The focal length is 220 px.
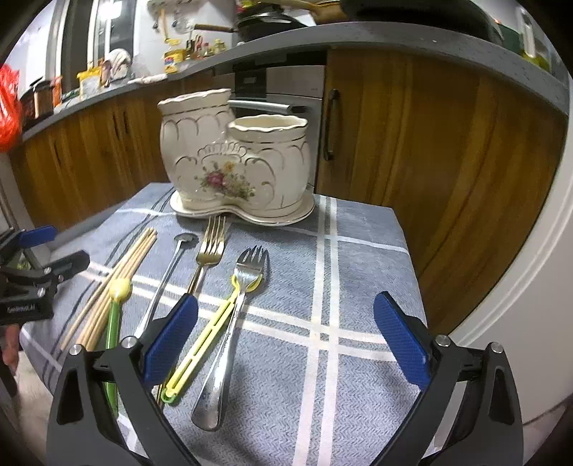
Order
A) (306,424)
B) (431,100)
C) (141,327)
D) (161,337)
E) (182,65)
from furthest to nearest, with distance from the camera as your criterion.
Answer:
(182,65) > (431,100) > (141,327) > (306,424) > (161,337)

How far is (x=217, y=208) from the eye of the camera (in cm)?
24.8

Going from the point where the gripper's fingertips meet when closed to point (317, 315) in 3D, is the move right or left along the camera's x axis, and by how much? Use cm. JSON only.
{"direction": "right", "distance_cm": 2.7}

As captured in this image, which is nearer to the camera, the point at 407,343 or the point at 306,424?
the point at 407,343

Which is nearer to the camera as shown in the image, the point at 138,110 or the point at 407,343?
the point at 407,343

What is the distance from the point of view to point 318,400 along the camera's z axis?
116mm

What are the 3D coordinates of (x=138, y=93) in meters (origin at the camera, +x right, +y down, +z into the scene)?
(-0.799, -0.774, 0.818)

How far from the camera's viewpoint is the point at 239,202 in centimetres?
24.1

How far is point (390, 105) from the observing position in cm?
28.4

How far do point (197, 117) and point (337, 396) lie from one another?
0.263 m

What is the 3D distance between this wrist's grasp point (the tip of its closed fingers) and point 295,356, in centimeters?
5.4

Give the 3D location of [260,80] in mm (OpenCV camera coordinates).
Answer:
(-64, -425, 497)

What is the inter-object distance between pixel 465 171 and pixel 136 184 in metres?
1.482

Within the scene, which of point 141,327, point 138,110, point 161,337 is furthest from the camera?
point 138,110

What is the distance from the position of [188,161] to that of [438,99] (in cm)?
34.3

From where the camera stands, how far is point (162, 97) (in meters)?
0.928

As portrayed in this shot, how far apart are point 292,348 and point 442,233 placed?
31.2 cm

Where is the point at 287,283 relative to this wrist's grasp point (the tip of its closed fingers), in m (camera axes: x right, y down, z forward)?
(0.002, 0.007, 0.068)

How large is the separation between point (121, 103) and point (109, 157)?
31.9cm

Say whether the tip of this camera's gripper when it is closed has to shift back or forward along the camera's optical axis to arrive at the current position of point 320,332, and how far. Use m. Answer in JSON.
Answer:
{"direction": "forward", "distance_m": 0.029}

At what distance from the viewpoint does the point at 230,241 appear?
0.790 ft

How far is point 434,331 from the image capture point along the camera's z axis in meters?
0.359

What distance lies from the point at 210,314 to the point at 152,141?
1285mm

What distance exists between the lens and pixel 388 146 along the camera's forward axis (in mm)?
324

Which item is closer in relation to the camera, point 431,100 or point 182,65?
point 431,100

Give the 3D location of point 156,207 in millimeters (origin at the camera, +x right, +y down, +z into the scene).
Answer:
(-190, -42, 287)

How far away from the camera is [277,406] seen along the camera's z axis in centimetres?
11.3
